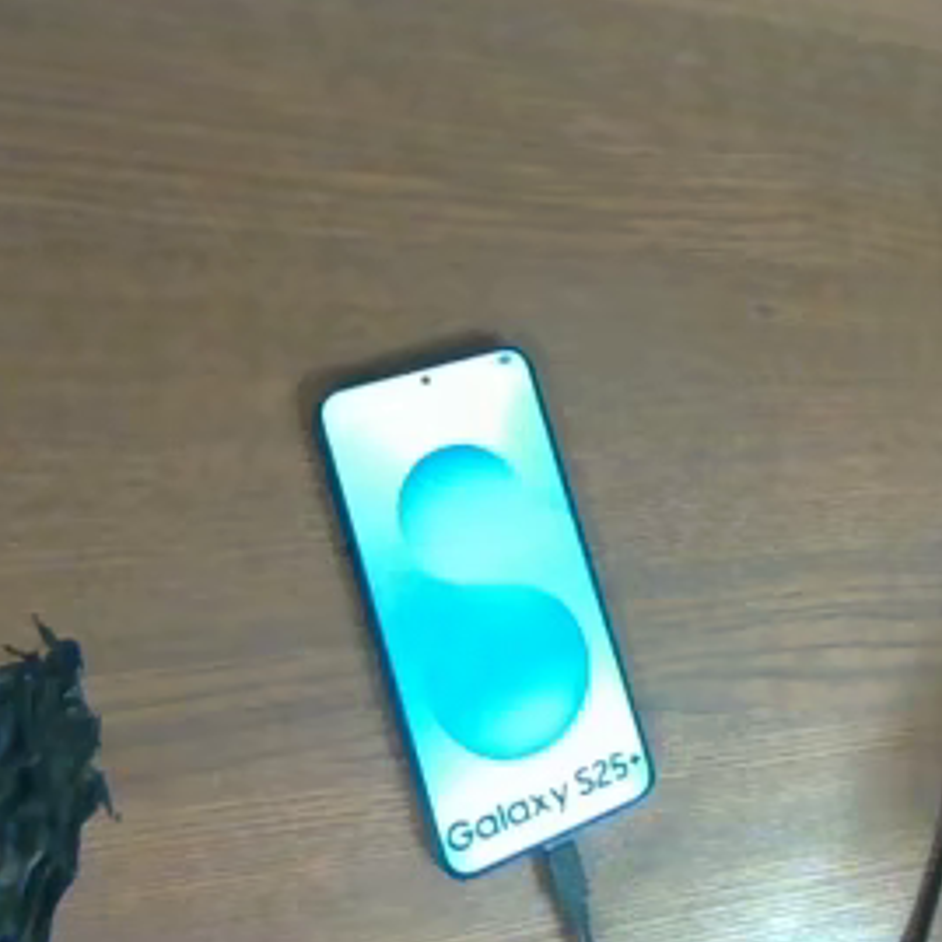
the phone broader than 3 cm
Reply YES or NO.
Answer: YES
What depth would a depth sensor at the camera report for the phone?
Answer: I'd estimate 36.4 cm.
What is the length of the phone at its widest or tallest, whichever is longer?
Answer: Estimated 15.7 cm.
